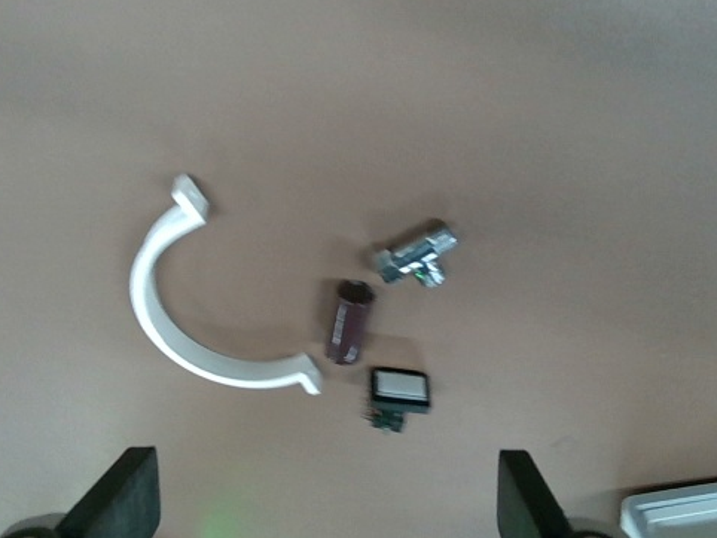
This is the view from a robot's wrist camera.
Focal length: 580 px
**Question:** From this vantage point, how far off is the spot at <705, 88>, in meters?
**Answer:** Around 0.362 meters.

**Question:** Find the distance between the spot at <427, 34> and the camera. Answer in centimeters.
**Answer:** Around 34.2 centimeters.

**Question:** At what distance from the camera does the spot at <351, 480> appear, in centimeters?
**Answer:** Around 56.7 centimeters.

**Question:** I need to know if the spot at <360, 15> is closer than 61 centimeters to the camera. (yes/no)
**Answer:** Yes.

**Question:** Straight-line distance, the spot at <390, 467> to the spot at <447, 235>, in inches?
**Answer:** Around 10.5 inches.

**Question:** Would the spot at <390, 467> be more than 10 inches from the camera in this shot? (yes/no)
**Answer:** Yes.

